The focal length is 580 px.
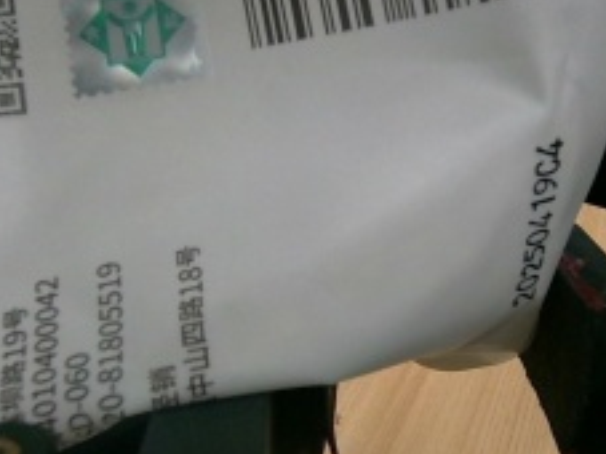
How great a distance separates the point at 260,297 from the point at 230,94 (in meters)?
0.02

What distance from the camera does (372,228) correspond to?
60 mm

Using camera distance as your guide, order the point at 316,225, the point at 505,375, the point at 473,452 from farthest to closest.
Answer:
the point at 505,375
the point at 473,452
the point at 316,225

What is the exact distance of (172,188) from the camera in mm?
61

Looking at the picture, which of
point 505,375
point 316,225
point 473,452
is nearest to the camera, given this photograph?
point 316,225

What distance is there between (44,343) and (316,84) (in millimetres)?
39

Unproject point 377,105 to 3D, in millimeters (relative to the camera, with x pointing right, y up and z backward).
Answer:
(8, 13, -60)

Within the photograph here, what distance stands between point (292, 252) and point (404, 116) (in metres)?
0.02

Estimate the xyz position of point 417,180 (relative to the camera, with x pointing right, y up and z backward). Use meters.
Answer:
(0.012, 0.005, -0.060)

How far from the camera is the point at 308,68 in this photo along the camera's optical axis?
6.1 centimetres

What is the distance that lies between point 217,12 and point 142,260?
2.7cm

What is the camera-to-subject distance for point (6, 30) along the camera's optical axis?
6.3cm

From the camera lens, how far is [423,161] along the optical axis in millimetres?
60

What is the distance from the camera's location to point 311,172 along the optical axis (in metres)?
0.06

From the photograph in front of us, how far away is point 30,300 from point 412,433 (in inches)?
7.55

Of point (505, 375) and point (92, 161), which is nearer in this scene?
point (92, 161)

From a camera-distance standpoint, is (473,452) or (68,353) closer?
(68,353)

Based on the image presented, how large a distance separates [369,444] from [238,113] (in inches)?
7.42

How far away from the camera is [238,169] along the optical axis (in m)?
0.06

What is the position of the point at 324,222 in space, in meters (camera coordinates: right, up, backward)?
(0.002, 0.000, -0.060)

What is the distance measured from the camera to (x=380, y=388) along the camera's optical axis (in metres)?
0.24

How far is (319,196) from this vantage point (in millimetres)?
60

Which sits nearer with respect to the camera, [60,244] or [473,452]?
[60,244]
